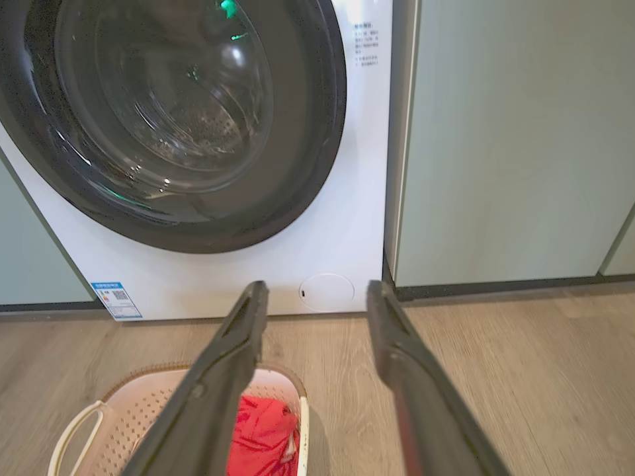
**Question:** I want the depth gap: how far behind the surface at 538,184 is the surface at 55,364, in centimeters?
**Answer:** 13.1cm

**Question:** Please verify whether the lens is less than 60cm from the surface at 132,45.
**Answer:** yep

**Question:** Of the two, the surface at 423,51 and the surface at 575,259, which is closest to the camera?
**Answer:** the surface at 423,51

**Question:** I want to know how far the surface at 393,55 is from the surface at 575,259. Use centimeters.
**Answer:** 54.1cm

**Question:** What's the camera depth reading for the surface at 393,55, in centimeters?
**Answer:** 45.0cm

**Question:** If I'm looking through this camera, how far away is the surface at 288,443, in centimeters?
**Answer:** 46.4cm

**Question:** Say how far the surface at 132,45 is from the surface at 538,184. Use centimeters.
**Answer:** 65.6cm

